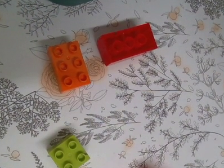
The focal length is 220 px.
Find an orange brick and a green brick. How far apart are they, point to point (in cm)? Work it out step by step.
Orange brick: at (69, 65), depth ≈ 22.7 cm
Green brick: at (69, 154), depth ≈ 22.3 cm
Difference across the image ≈ 9.1 cm
Depth difference = 22.7 - 22.3 = 0.4 cm
Straight-line distance = sqrt(difference across the image^2 + depth difference^2) = sqrt(9.1^2 + 0.4^2) = 9.1 cm
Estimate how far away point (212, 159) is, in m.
0.309
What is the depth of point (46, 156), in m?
0.234
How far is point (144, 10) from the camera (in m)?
0.284
